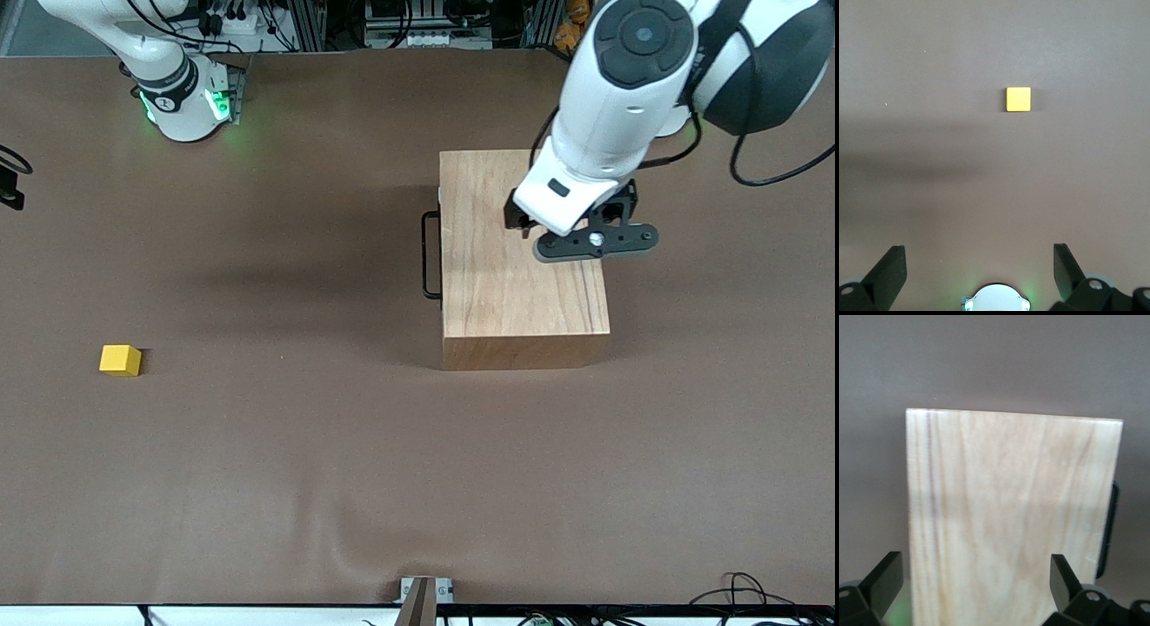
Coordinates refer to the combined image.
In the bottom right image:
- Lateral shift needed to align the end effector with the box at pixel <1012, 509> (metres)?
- 0.04 metres right
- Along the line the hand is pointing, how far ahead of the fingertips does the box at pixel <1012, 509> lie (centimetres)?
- about 16 centimetres
